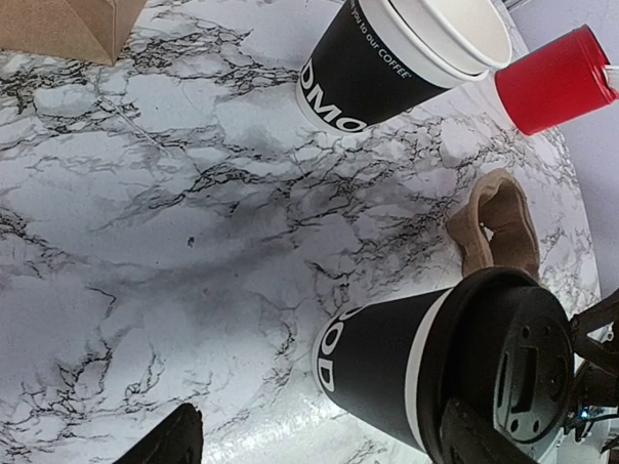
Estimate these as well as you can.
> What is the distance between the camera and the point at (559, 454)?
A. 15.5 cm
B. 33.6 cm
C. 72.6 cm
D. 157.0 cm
B
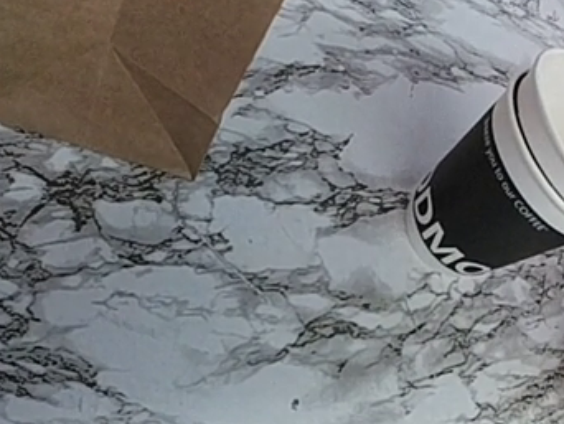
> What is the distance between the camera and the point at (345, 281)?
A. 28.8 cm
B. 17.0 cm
A
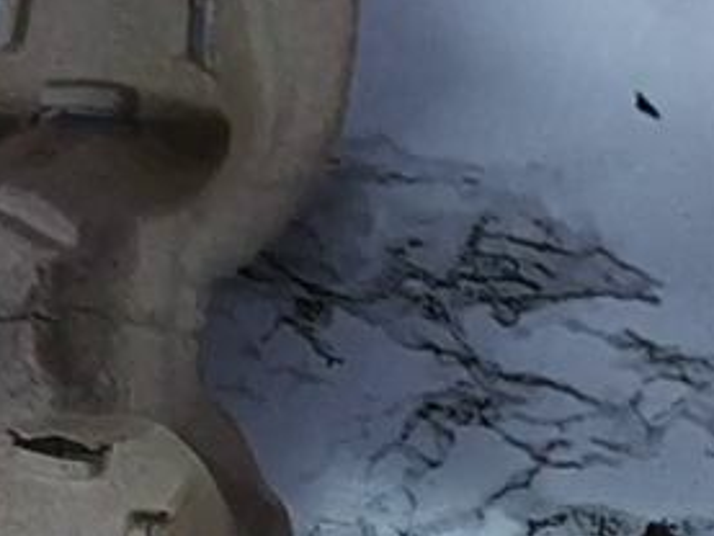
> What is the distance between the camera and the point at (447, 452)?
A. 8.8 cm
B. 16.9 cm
B
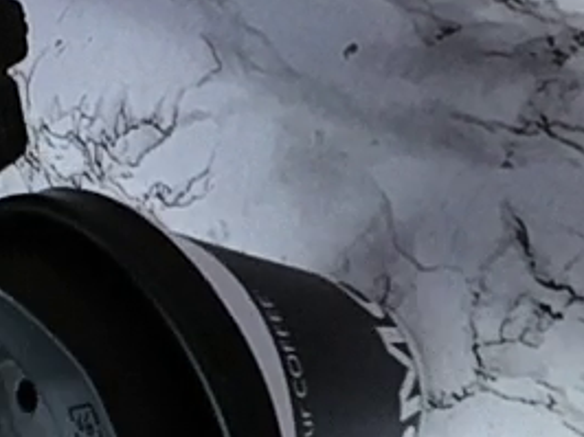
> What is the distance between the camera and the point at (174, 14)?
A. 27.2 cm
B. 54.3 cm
A
